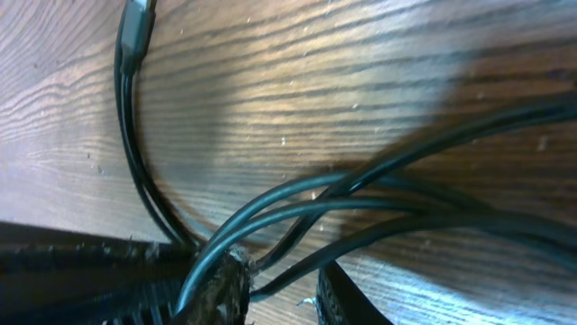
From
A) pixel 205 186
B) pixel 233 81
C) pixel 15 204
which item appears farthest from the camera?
pixel 15 204

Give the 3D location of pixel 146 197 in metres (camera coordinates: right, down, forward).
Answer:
(-0.084, 0.022, 0.175)

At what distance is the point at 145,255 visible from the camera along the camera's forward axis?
9.3 cm

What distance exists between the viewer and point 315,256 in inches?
4.14

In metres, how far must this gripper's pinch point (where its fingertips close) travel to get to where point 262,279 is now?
0.045

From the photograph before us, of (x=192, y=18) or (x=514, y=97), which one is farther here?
(x=192, y=18)

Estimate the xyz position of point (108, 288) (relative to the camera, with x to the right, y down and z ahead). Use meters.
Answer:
(-0.046, 0.033, 0.075)

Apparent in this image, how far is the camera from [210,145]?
132mm

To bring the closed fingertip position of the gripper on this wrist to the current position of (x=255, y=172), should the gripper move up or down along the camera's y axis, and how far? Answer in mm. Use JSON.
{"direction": "up", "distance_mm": 30}

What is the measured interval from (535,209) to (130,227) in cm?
22.5

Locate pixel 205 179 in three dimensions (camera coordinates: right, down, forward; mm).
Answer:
(-39, 9, 141)

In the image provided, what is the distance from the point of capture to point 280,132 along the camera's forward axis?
10.6 cm

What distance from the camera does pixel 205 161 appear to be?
0.451 feet

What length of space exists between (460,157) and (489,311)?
0.045 m

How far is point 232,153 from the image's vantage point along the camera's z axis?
125 millimetres

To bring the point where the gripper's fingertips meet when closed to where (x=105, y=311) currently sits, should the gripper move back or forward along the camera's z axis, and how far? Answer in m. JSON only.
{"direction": "back", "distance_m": 0.021}

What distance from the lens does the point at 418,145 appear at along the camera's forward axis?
3.11 inches

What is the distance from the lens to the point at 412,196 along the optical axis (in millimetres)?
84

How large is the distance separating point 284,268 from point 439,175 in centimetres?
7.5

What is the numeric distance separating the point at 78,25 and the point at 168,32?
8.7cm

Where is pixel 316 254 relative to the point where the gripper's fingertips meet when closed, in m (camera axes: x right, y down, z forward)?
(0.011, -0.001, 0.011)

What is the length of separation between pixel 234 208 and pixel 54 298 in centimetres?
7.5

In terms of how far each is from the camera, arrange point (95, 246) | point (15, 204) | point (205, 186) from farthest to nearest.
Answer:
1. point (15, 204)
2. point (205, 186)
3. point (95, 246)

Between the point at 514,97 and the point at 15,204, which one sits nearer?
the point at 514,97

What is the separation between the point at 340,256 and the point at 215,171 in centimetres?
6.6

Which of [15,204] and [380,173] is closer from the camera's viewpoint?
[380,173]

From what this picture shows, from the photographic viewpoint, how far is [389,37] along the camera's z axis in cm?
7.7
